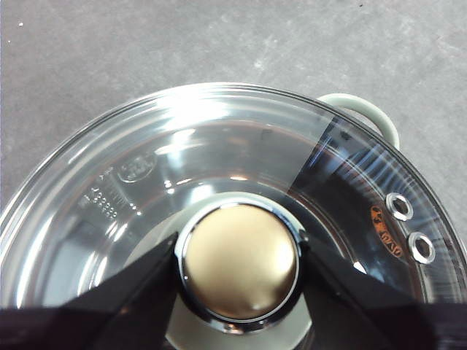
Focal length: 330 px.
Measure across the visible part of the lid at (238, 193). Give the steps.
Actual size: about 23.0 cm
Edges: (14, 197), (430, 191)
Size in pixels = sqrt((430 - 14)^2 + (197 - 191)^2) = 416 px
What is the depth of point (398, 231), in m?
0.198
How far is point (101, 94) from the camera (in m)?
0.370
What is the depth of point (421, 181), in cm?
19.4
